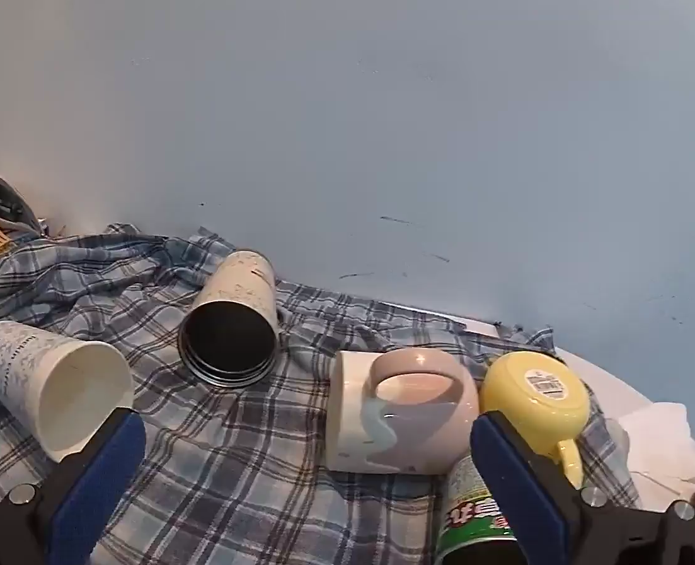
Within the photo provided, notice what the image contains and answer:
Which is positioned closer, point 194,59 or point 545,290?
point 194,59

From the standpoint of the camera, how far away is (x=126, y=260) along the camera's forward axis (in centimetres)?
42.8

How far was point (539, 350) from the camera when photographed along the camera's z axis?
0.37 meters

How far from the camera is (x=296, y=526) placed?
0.20 m

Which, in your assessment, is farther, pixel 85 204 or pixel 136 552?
pixel 85 204

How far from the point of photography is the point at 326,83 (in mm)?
404

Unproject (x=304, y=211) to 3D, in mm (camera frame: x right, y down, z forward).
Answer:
(-53, -88, 476)

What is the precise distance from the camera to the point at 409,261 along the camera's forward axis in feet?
1.59

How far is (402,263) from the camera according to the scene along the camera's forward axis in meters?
0.49

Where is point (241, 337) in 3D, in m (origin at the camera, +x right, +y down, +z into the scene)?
(-0.093, 0.048, 0.330)

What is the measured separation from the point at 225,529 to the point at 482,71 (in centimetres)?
48.3

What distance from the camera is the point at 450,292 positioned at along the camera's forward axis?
0.50 meters

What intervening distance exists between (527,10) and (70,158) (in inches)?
26.24

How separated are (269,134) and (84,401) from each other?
0.36 metres

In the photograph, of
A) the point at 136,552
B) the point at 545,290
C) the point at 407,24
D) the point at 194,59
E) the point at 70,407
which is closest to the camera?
the point at 136,552

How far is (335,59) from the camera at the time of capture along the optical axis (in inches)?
15.34

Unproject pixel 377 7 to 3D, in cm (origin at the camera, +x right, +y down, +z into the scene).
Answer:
(4.2, -30.9, 35.6)

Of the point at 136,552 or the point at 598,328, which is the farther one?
the point at 598,328

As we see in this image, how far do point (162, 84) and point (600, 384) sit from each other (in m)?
0.66

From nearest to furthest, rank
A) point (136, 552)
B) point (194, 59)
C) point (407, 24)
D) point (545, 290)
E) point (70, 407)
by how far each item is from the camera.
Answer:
1. point (136, 552)
2. point (70, 407)
3. point (407, 24)
4. point (194, 59)
5. point (545, 290)

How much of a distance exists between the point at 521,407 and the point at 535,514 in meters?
0.15

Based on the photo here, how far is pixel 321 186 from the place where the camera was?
0.46 m

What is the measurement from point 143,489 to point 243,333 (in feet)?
0.54
